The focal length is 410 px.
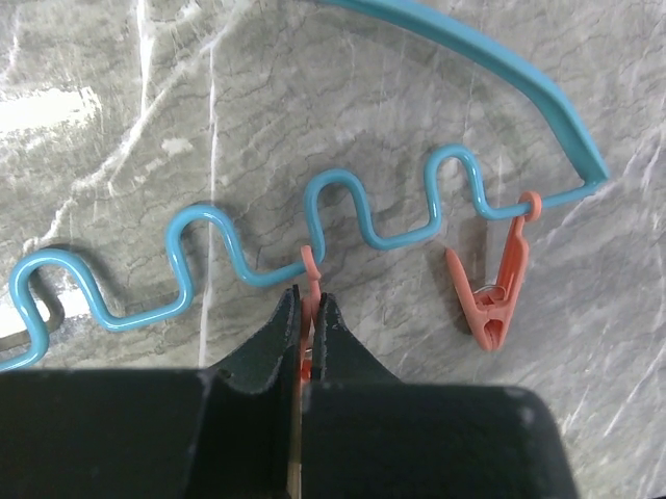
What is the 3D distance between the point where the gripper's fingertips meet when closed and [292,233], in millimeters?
27

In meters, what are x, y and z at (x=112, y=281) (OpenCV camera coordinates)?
(-0.076, 0.010, 0.140)

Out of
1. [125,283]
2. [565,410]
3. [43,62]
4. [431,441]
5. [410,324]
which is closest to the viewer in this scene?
[431,441]

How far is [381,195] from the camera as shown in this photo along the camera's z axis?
0.535 feet

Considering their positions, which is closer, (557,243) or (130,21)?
(130,21)

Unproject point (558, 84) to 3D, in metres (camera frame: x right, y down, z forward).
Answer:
(0.098, -0.072, 0.174)

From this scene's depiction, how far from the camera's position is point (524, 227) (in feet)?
0.635

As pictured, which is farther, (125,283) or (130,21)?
(125,283)

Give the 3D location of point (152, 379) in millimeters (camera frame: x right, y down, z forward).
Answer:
(-15, 11, 34)

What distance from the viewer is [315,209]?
153mm

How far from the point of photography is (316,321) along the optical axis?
11.5 centimetres

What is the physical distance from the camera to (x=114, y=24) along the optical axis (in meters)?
0.117

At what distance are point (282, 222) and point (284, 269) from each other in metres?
0.018

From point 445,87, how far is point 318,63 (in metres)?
0.052

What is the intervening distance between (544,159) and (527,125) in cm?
2.0

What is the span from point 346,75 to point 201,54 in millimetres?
49

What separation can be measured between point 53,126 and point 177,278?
0.196 feet

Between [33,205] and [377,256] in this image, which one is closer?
[33,205]

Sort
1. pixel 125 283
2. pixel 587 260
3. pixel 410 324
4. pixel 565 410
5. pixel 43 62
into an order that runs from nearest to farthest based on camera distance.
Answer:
pixel 43 62 < pixel 125 283 < pixel 410 324 < pixel 587 260 < pixel 565 410

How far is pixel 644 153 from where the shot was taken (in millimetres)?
204

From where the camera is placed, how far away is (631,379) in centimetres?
26.8

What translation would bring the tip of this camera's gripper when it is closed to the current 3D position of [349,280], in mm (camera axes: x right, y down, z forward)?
(13, -6, 22)

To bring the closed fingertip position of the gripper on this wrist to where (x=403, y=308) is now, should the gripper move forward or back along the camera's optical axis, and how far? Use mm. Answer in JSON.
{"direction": "forward", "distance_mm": 36}

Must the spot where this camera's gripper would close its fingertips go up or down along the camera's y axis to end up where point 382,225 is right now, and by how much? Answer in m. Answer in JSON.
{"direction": "up", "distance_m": 0.029}

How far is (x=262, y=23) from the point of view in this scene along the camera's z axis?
5.09 inches

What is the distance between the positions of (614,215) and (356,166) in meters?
0.150

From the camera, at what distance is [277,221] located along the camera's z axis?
0.500 feet
